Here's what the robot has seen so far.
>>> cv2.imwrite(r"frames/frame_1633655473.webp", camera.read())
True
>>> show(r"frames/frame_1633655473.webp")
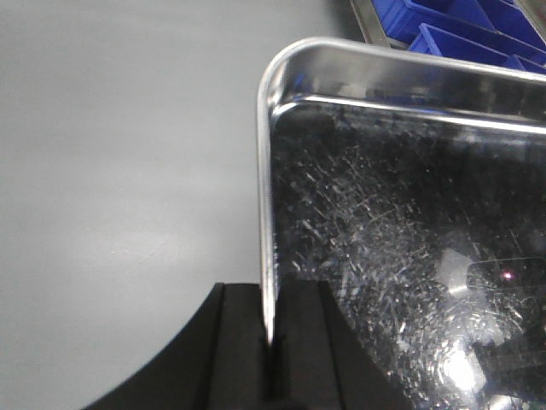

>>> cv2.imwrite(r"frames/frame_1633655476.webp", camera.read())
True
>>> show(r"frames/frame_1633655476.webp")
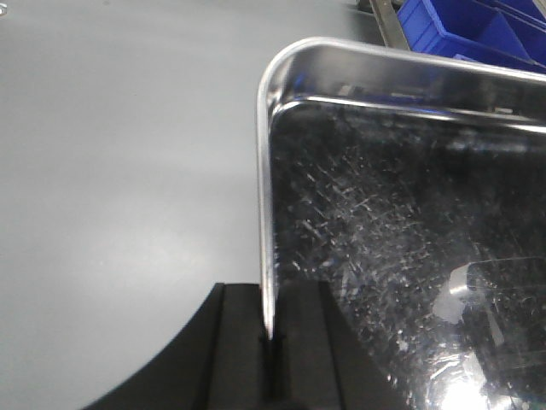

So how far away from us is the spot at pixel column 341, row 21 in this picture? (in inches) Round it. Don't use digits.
Eighty-seven inches.
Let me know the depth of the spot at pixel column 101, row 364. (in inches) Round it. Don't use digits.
Forty-two inches.
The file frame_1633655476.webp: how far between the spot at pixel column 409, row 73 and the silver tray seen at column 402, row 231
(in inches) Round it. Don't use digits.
Three inches.
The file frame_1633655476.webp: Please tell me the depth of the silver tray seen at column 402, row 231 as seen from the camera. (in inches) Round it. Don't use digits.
Nine inches.
